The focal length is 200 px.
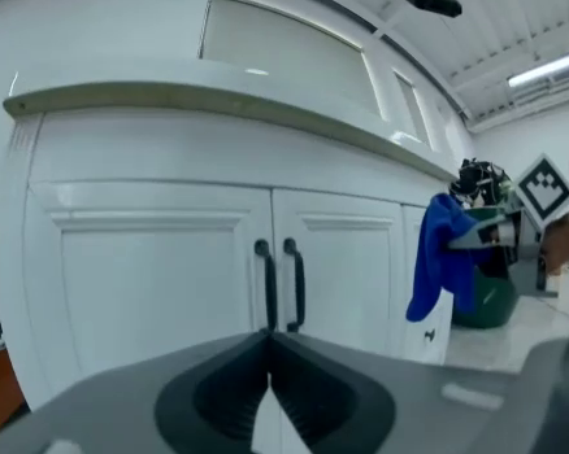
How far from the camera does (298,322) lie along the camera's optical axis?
0.735 feet

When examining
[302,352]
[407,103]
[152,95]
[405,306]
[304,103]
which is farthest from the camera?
[407,103]

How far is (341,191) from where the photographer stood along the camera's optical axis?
30.5 centimetres

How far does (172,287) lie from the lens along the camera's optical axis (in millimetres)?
181

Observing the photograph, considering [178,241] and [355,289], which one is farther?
[355,289]

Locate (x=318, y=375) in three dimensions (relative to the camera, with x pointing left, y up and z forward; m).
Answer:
(-0.015, -0.058, 0.065)

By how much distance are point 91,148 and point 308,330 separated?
35.2 cm

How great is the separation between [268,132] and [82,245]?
0.261 meters

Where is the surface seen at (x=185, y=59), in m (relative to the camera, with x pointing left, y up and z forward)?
(0.108, 0.196, 0.167)

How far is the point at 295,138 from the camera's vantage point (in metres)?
0.273

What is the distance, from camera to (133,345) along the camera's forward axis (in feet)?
0.495

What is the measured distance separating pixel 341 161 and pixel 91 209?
1.134 ft

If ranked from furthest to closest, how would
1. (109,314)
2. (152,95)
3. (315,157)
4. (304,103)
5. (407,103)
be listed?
1. (407,103)
2. (315,157)
3. (304,103)
4. (152,95)
5. (109,314)

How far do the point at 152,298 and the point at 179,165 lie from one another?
149mm

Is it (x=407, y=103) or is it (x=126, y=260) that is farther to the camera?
(x=407, y=103)

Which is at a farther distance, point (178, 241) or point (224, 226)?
point (224, 226)

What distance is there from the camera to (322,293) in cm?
27.1

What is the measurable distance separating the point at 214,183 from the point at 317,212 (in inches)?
5.71

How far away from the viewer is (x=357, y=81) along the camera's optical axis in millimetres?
1484

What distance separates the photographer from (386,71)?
1.522 metres

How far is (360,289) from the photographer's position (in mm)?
310

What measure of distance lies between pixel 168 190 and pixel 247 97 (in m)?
0.142

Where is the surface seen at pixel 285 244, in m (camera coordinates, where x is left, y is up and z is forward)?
(-0.001, -0.022, 0.244)
